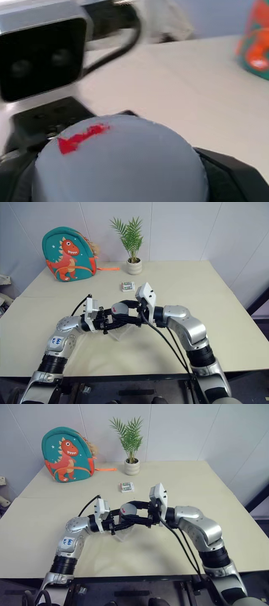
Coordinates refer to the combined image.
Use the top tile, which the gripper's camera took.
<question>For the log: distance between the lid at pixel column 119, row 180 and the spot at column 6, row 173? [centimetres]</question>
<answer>Around 2.9 cm.</answer>
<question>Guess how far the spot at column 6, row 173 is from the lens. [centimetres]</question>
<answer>The camera is 7.4 cm from the spot at column 6, row 173.</answer>
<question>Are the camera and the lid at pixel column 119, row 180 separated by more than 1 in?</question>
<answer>yep</answer>
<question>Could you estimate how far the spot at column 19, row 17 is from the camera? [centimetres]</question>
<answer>12.1 cm.</answer>
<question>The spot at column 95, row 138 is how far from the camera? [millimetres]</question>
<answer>Looks like 90 mm.</answer>
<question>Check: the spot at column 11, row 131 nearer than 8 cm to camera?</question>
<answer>nope</answer>
